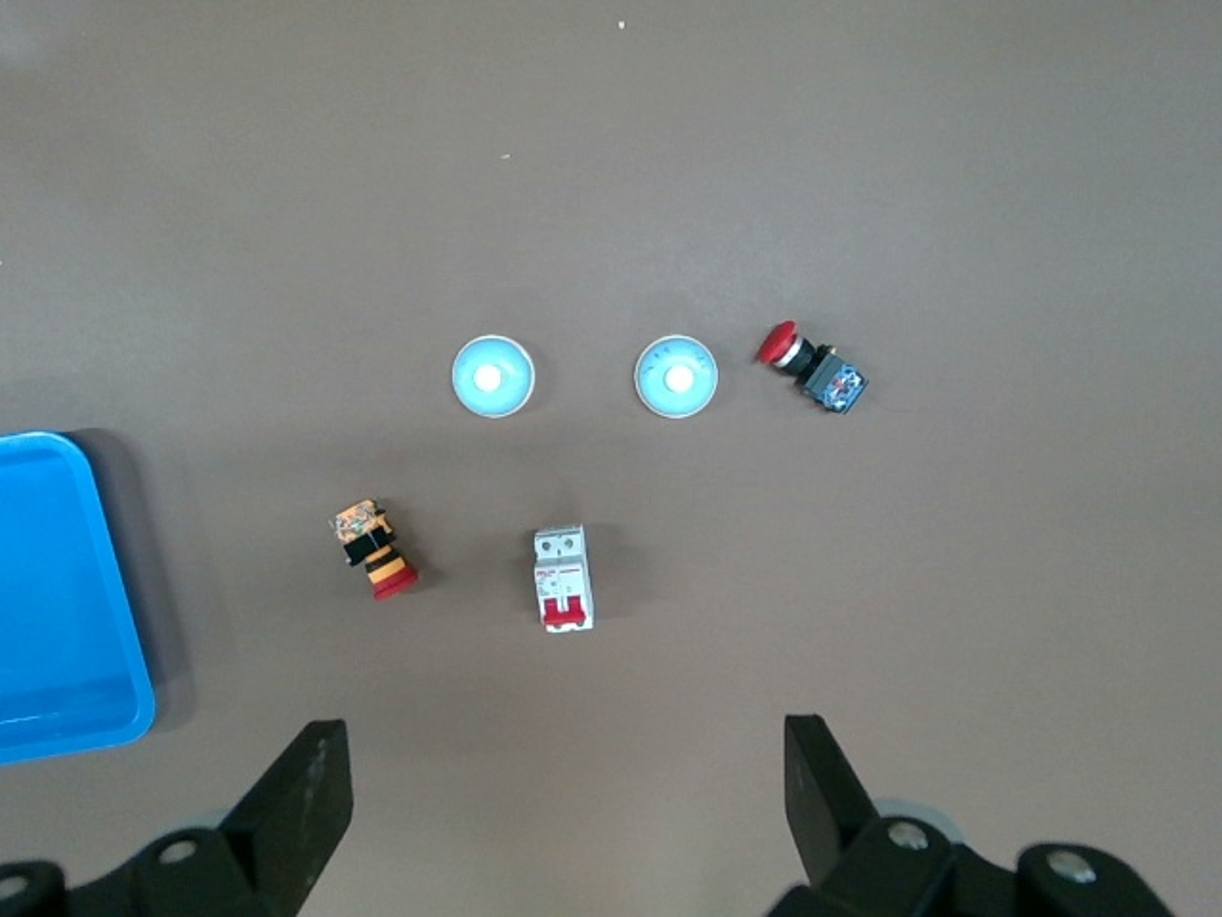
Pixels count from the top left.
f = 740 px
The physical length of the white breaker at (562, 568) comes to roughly 79 mm.
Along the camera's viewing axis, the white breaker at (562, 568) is 546 mm out.
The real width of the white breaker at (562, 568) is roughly 39 mm.
